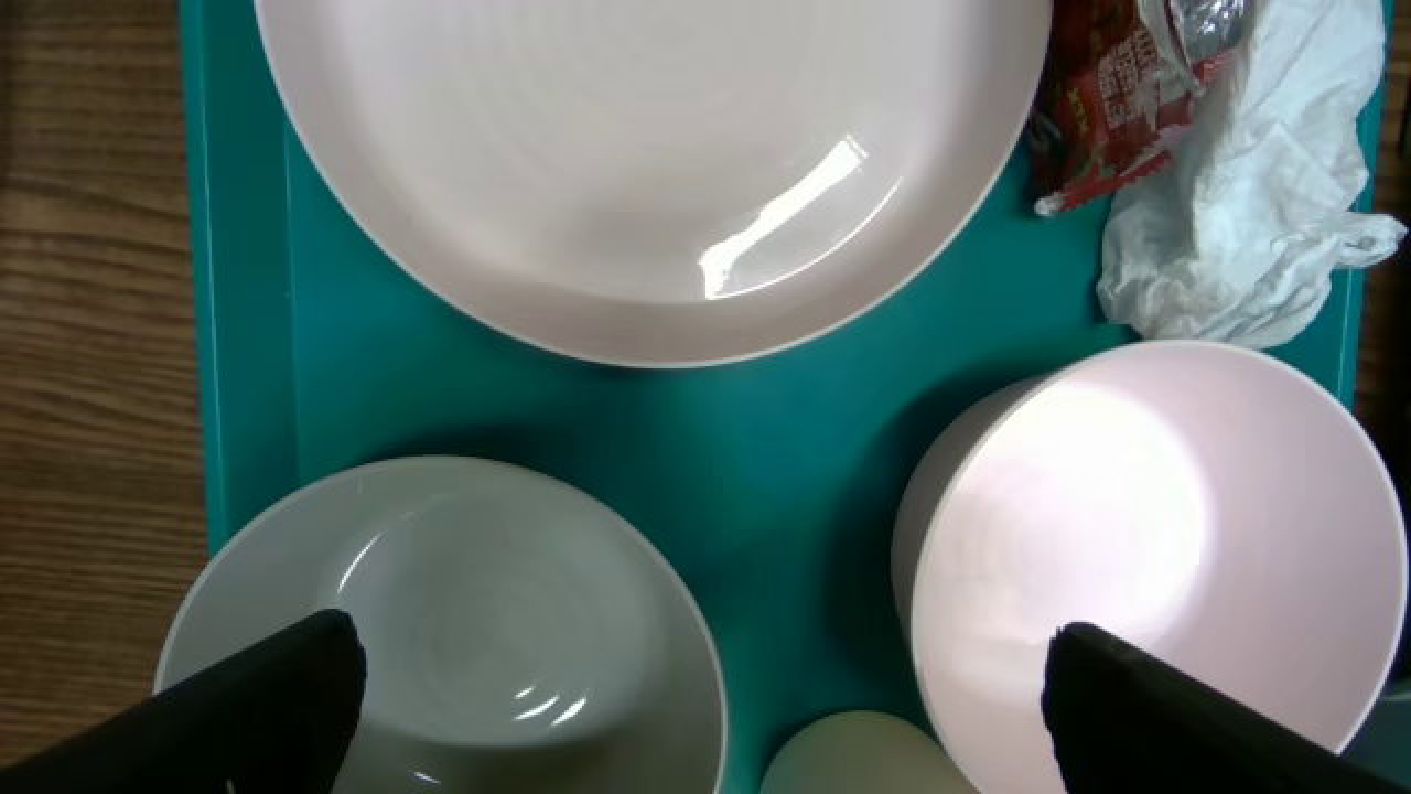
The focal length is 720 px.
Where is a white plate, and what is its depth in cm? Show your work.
Position in the image: (664, 177)
Opposite edges: (329, 183), (993, 183)
Span in pixels = 993 - 329 = 664 px
Actual span ≈ 15.7 cm
Distance from the camera = focal length * actual span / span in pixels = 720 * 15.7 / 664 = 17.0 cm
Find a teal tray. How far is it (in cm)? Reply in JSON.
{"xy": [752, 455], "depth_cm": 19.7}
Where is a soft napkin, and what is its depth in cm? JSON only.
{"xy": [1231, 232], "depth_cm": 17.4}
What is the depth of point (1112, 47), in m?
0.157
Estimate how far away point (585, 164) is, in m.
0.185
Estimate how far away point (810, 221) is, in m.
0.189
